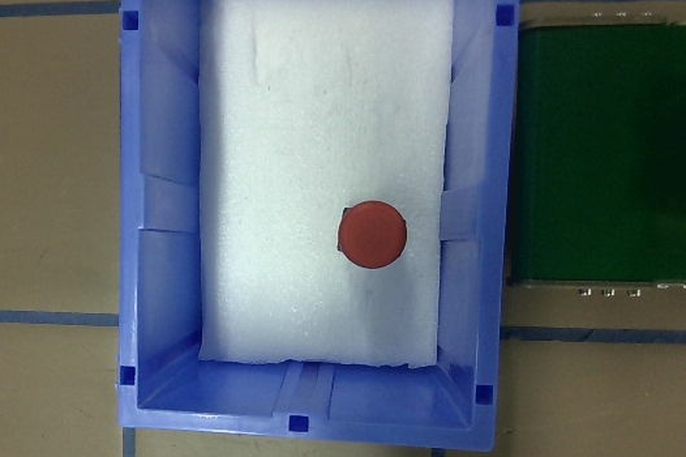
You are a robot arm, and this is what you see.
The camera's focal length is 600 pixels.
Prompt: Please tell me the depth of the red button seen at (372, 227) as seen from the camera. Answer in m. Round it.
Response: It's roughly 0.34 m from the lens.

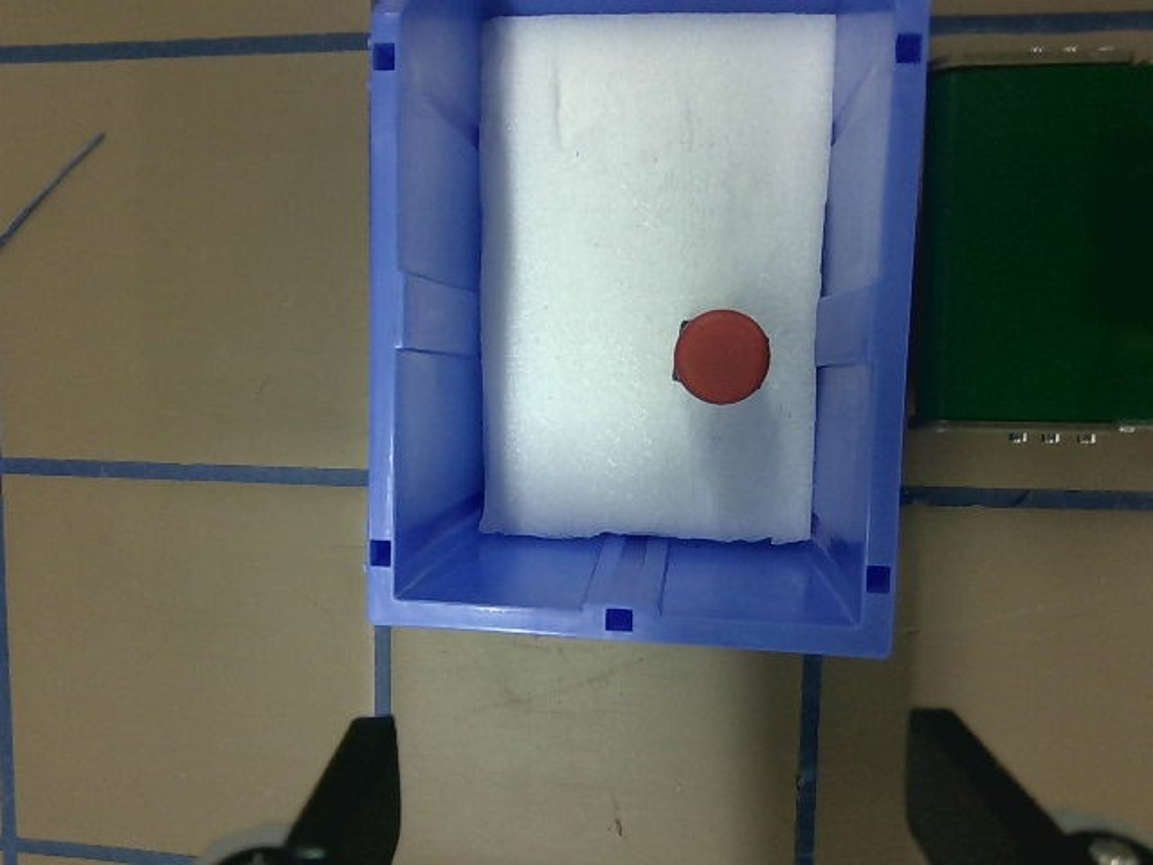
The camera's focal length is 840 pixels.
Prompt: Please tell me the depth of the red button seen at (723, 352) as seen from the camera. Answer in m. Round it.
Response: It's roughly 0.33 m from the lens.

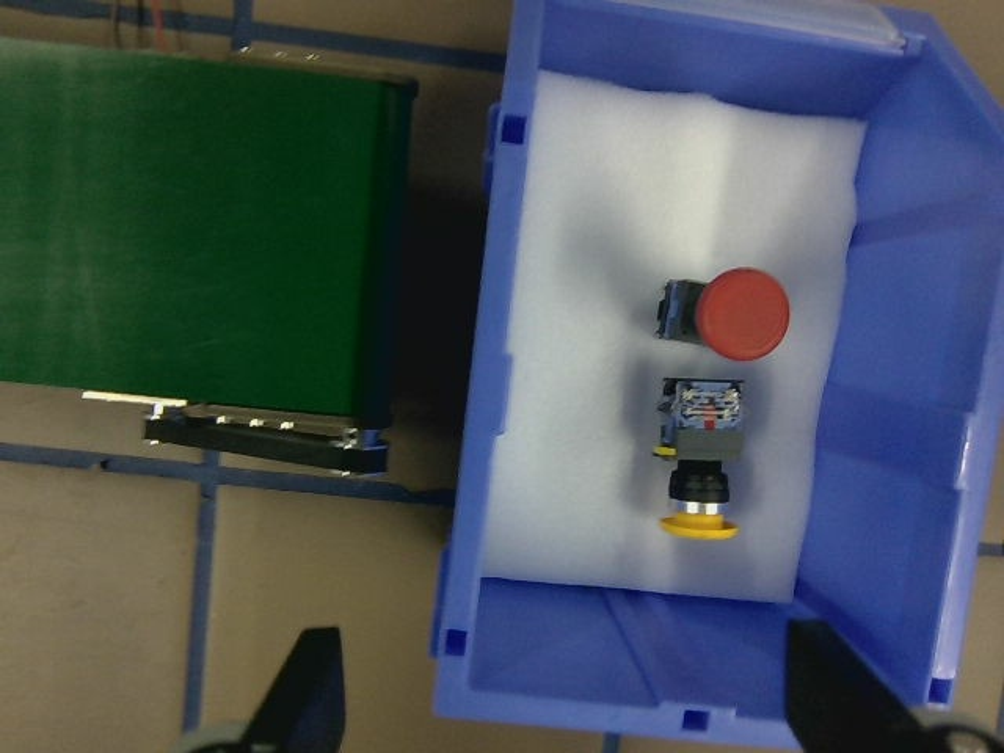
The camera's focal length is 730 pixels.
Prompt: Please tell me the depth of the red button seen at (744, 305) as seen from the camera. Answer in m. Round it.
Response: It's roughly 0.30 m from the lens.

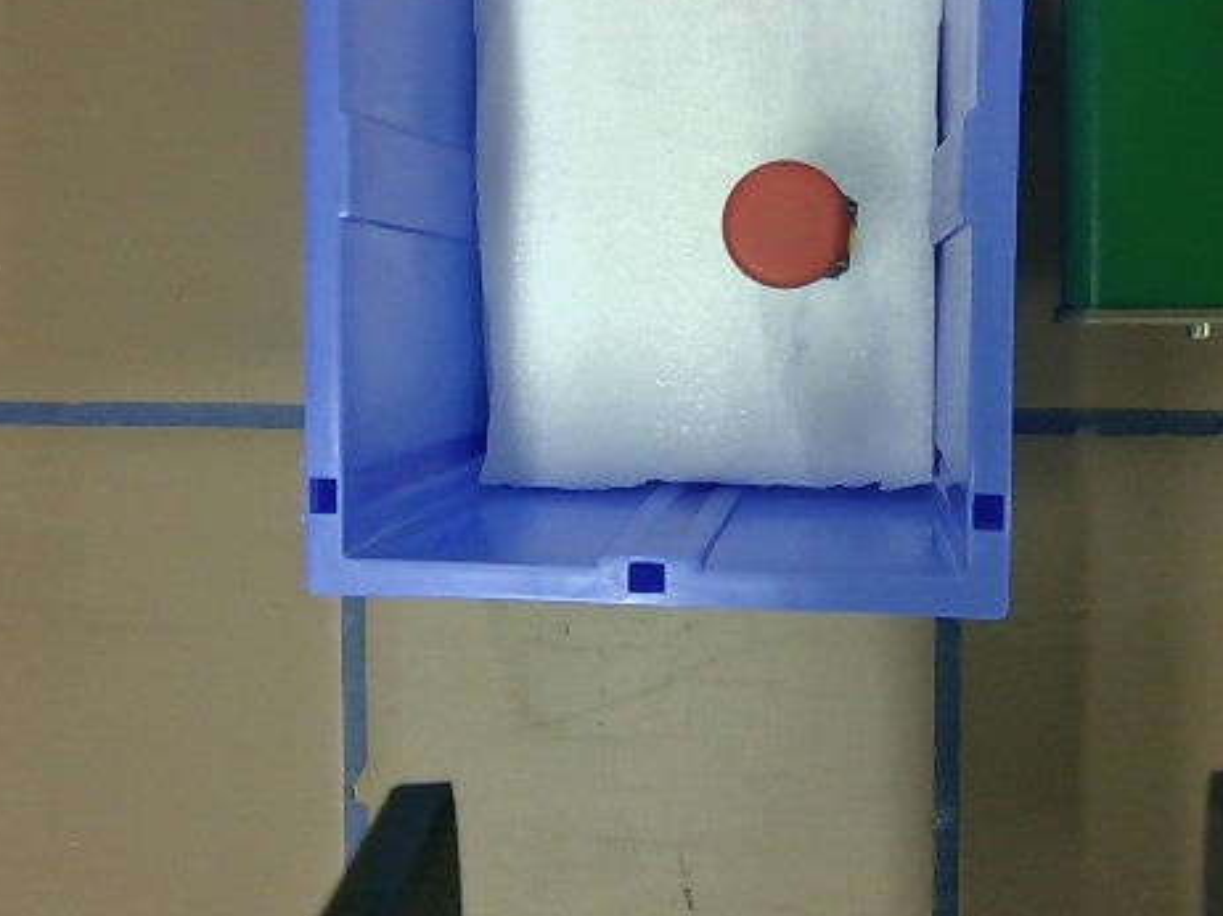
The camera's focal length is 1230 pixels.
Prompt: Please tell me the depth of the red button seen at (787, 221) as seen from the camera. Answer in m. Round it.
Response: It's roughly 0.37 m from the lens.

